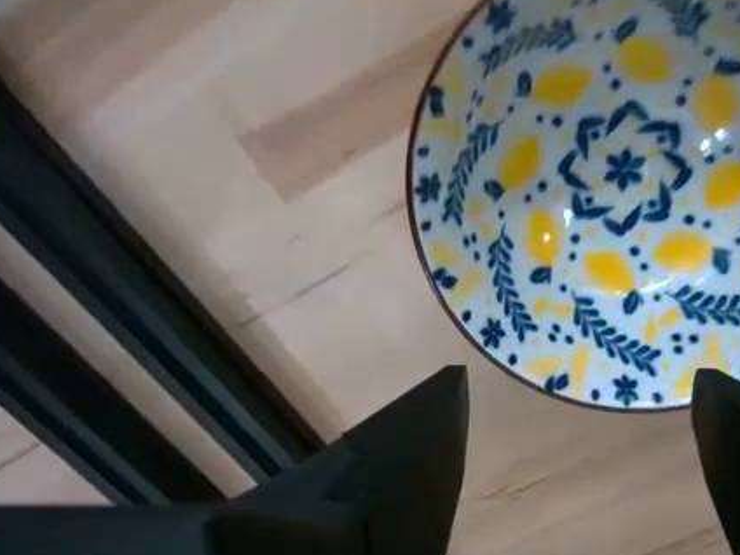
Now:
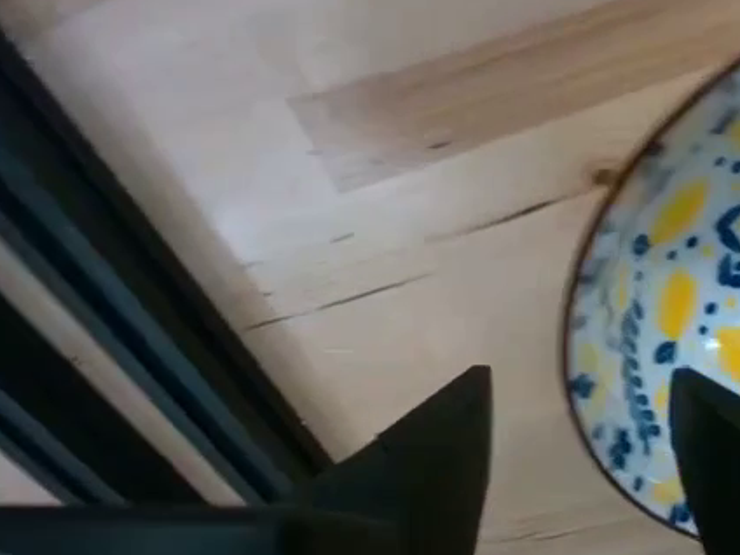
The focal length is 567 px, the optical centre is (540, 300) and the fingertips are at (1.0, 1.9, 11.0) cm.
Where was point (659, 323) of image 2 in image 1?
[529, 252]
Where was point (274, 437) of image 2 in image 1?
[269, 415]
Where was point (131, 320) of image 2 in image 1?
[151, 329]
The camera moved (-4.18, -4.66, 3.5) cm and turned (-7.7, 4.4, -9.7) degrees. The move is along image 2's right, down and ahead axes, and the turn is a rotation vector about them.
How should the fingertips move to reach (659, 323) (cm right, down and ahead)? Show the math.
In image 1: (529, 252)
Lens distortion: small
With the camera's turn undone = (529, 252) rotated by (7.7, -4.4, 9.7) degrees = (500, 169)
Parallax in x = 500 − 659 = -159 px
Pixels from centre = 500 − 540 = -40 px
Depth = (focal length × move right − pixels from centre × move ahead) / parallax = (567 × (-4.18) − (-40) × 3.5) / (-159) = (-2370.06 − (-140)) / (-159) = -2230.06 / (-159) = 14.0 cm
Right of the camera = (x − centre x) × depth / focal length = (659 − 540) × 14.0 / 567 = 2.9 cm
Down from the camera = (y − centre y) × depth / focal length = (323 − 300) × 14.0 / 567 = 0.6 cm
From the fingertips = (right, down, depth) − fingertips = (2.9, 0.6, 14.0) − (1.0, 1.9, 11.0) = (1.9, -1.3, 3.0) cm
Between the fingers? no
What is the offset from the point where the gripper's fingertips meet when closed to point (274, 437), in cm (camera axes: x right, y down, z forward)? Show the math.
In image 1: (269, 415)
Lens distortion: small
With the camera's turn undone = (269, 415) rotated by (7.7, -4.4, 9.7) degrees = (208, 289)
Parallax in y = 289 − 437 = -148 px
Pixels from centre = 289 − 300 = -11 px
Depth = (focal length × move down − pixels from centre × move ahead) / parallax = (567 × (-4.66) − (-11) × 3.5) / (-148) = (-2642.22 − (-38.5)) / (-148) = -2603.72 / (-148) = 17.6 cm
Right of the camera = (x − centre x) × depth / focal length = (274 − 540) × 17.6 / 567 = -8.3 cm
Down from the camera = (y − centre y) × depth / focal length = (437 − 300) × 17.6 / 567 = 4.3 cm
From the fingertips = (right, down, depth) − fingertips = (-8.3, 4.3, 17.6) − (1.0, 1.9, 11.0) = (-9.3, 2.4, 6.6) cm
Between the fingers? no
